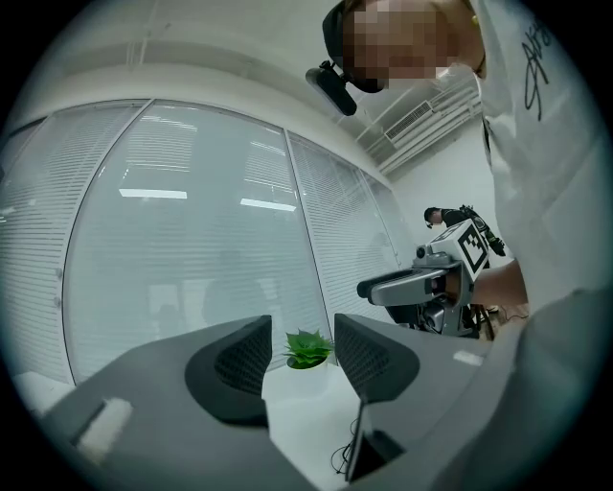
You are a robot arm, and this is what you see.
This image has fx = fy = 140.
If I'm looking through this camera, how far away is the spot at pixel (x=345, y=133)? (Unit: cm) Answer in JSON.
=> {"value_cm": 209.9}
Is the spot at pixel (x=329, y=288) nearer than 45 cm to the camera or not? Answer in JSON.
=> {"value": false}
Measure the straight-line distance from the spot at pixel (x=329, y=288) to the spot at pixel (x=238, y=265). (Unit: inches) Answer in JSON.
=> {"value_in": 17.6}
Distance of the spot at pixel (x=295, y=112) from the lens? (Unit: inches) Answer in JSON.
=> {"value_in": 53.5}
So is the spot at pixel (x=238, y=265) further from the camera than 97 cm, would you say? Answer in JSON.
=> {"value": false}
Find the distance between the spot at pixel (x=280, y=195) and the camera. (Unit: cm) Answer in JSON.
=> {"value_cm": 76.6}
